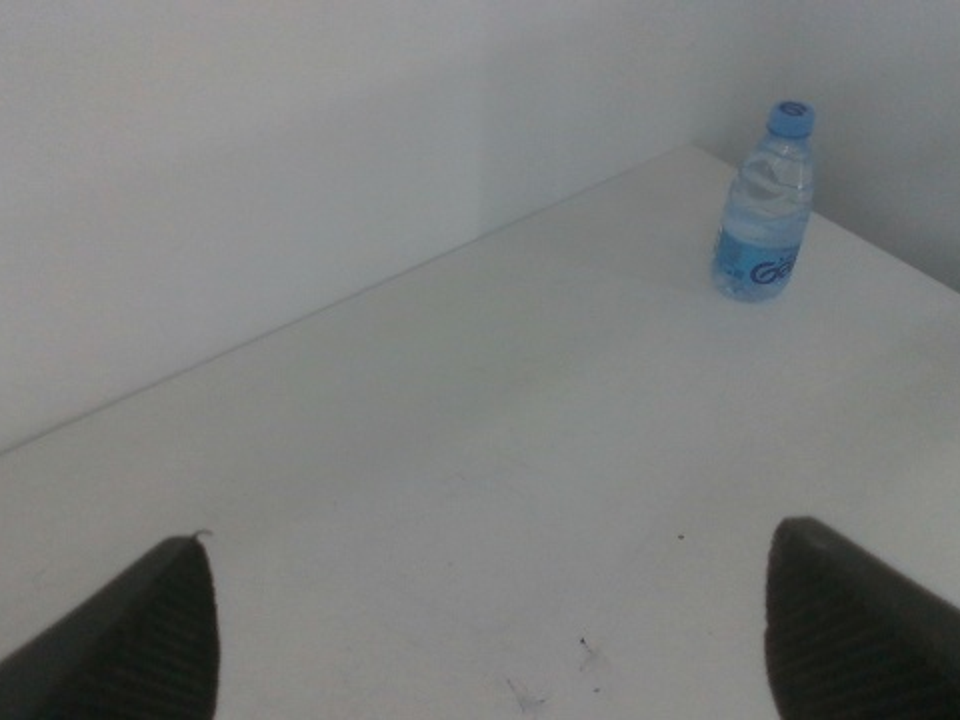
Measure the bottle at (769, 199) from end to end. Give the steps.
Actual size ≈ 16.5 cm
Opposite edges: (742, 301), (796, 102)
Apparent size = √((796 - 742)² + (301 - 102)²) = 206 px
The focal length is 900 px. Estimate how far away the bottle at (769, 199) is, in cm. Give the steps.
Depth = focal length × actual size / apparent size = 900 × 16.5 / 206 = 72.1 cm
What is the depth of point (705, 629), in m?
0.54
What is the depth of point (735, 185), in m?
0.71
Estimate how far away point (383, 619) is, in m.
0.55
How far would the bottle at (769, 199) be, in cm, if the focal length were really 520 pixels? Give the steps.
Depth = focal length × actual size / apparent size = 520 × 16.5 / 206 = 41.7 cm
